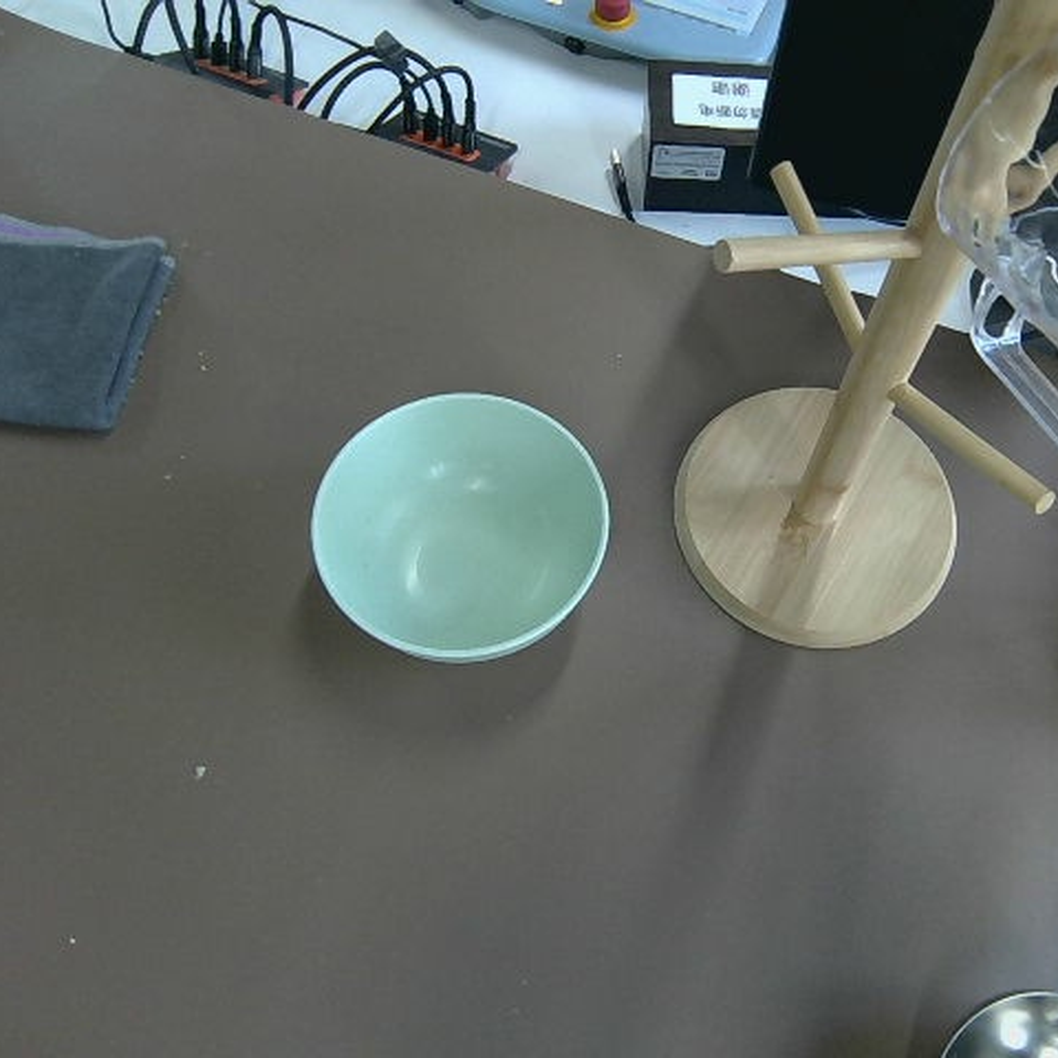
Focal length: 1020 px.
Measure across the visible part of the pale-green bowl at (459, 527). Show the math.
Actual span ≈ 13.4 cm
Edges: (311, 526), (607, 526)
Apparent span = 607 - 311 = 296 px
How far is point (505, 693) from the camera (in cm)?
49.2
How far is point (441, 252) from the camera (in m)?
0.603
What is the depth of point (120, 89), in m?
0.637
